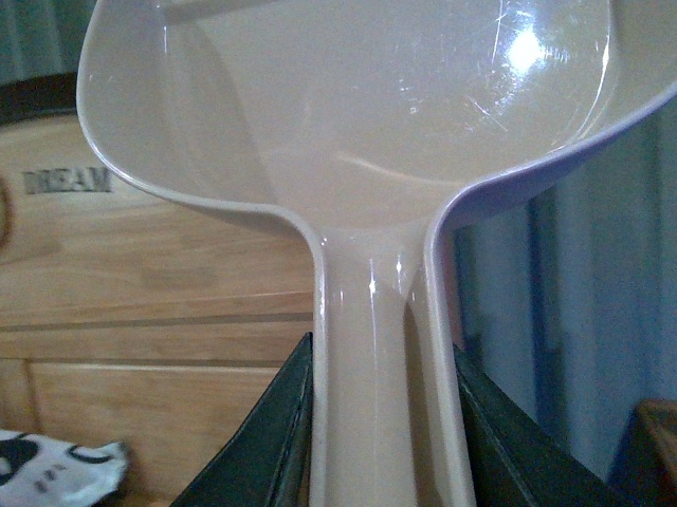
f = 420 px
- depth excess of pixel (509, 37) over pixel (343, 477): 9.6cm.
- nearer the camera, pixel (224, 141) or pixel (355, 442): Pixel (355, 442).
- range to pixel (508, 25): 17.6cm.
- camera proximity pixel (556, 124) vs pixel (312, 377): Pixel (312, 377).
